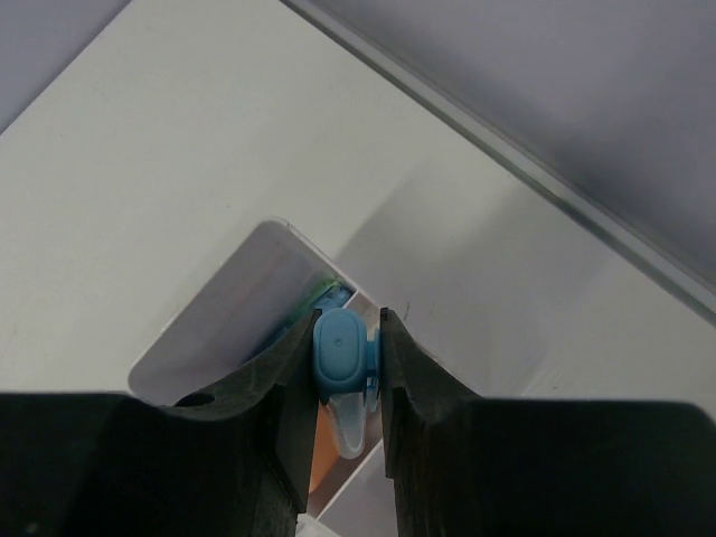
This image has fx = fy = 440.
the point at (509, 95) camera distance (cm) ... 31.5
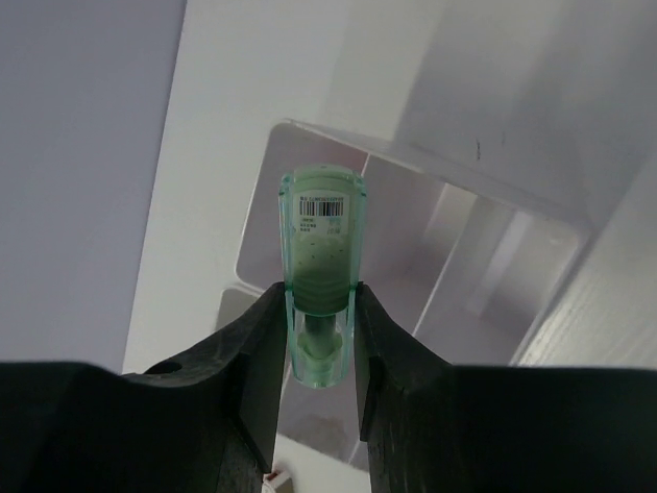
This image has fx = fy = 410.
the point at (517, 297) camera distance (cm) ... 26.7
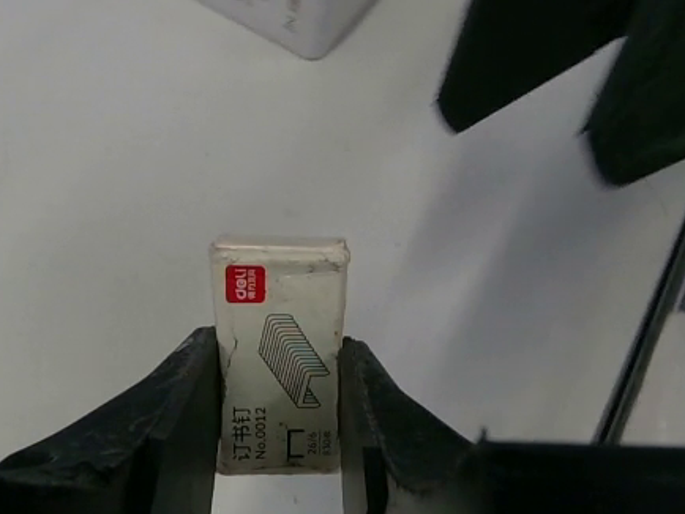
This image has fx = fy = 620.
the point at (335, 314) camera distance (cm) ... 13.6
